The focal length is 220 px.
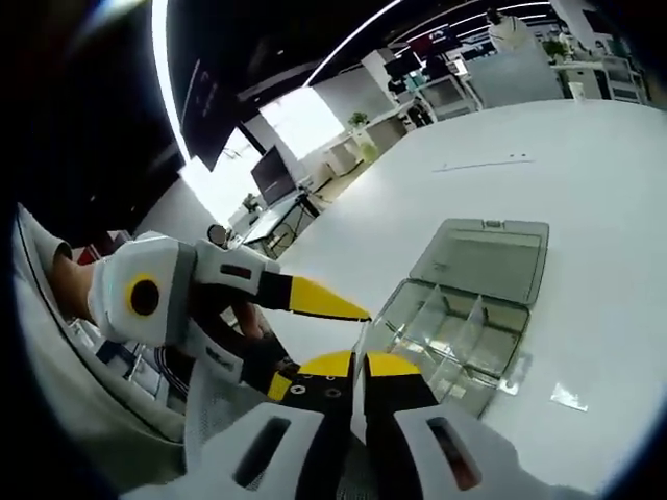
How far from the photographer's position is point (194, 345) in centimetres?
12.2

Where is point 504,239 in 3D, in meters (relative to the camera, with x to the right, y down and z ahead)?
(0.204, -0.019, 0.237)

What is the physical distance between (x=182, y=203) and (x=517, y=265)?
15.756 feet

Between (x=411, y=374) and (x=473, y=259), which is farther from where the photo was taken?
(x=473, y=259)

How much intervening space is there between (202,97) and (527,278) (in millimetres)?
1048

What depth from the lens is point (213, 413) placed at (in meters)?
0.17

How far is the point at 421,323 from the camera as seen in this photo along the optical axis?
0.21 m

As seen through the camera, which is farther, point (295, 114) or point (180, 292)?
point (295, 114)

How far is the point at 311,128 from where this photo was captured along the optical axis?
14.561ft

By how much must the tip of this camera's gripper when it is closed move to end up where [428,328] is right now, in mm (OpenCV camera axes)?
(78, 30, 99)

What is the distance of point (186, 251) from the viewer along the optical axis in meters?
0.12

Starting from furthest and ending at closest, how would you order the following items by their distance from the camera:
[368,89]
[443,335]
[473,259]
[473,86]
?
[368,89] > [473,86] > [473,259] > [443,335]

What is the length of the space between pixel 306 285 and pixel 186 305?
95 millimetres

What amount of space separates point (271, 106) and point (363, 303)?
5195mm

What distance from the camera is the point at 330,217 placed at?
2.603 feet

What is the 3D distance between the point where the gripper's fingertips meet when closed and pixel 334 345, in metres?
0.22

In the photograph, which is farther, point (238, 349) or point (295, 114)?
point (295, 114)

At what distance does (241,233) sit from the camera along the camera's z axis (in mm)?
2609

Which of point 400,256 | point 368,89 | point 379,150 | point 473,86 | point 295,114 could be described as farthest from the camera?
point 368,89

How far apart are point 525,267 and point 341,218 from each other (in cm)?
58.0

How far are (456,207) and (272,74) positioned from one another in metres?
4.71

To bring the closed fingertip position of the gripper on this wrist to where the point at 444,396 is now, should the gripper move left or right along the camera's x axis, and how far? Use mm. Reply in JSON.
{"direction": "right", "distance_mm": 85}

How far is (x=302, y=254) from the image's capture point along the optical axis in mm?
686

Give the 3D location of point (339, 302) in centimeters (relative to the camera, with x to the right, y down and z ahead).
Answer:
(-0.6, 2.8, 12.2)

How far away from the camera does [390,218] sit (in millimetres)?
514

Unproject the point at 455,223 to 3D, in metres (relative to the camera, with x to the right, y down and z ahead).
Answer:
(0.158, -0.044, 0.298)

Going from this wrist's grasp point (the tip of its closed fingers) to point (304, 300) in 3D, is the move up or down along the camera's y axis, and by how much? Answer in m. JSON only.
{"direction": "up", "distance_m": 0.028}
